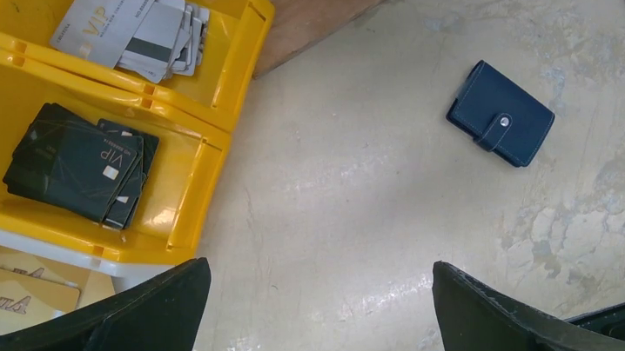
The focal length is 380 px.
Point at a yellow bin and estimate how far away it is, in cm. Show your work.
Pixel: (11, 82)
Opposite edges: (54, 243), (100, 83)
Span in the image = √((100 − 54)² + (243 − 83)²) = 166 px
Actual span ≈ 11.8 cm
Distance = focal length × actual span / span in the image = 380 × 11.8 / 166 = 27.0 cm
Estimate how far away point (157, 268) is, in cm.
29.7
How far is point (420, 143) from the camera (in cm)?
40.2
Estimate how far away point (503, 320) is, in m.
0.09
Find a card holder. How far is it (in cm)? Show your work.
Pixel: (495, 112)
Opposite edges: (461, 88), (540, 146)
Span in the image = √((540 − 461)² + (146 − 88)²) = 98 px
Actual span ≈ 10.9 cm
Distance = focal length × actual span / span in the image = 380 × 10.9 / 98 = 42.3 cm
